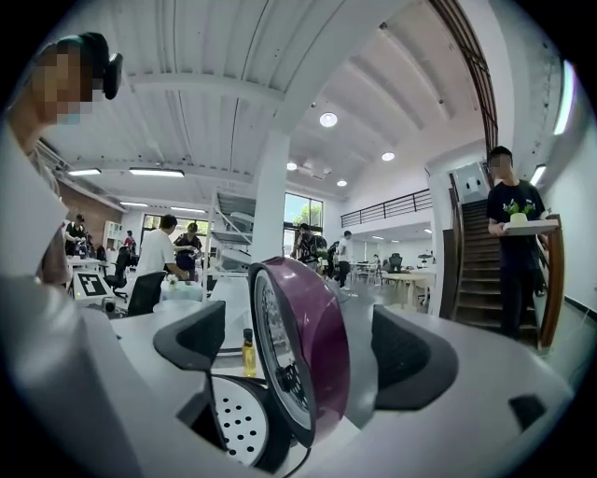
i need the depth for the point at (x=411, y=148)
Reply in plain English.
It's about 15.6 ft away.
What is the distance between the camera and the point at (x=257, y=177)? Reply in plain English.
8.3 ft.
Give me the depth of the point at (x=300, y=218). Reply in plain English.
Approximately 26.0 ft.
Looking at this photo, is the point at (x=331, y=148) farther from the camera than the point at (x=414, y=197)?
yep
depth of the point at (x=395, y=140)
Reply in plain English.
16.2 ft, roughly.
